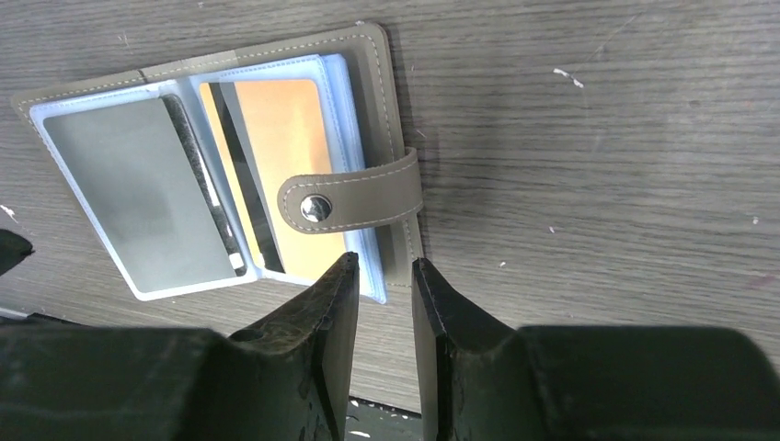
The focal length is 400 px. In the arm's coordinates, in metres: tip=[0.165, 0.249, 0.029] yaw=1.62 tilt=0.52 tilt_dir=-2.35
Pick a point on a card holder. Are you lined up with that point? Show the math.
Card holder: at (369, 187)
Where the gripper would land: (396, 248)
Gap right in the image ≈ -0.002 m
Gap up in the image ≈ 0.034 m
Image right, in the arm's axes = (cos(yaw), sin(yaw)) = (cos(1.62), sin(1.62)) = (-0.049, 0.999)
Image up, in the arm's axes = (-sin(yaw), cos(yaw)) = (-0.999, -0.049)
Move = gap right · image right + gap up · image up = -0.002 · (-0.049, 0.999) + 0.034 · (-0.999, -0.049) = (-0.034, -0.004) m
Goal = tip + move = (0.165, 0.249) + (-0.034, -0.004) = (0.131, 0.245) m
Distance to move = √((-0.034)² + (-0.004)²) = 0.034 m
Lined up (within 0.02 m)? 0.034 ≥ 0.02, so no
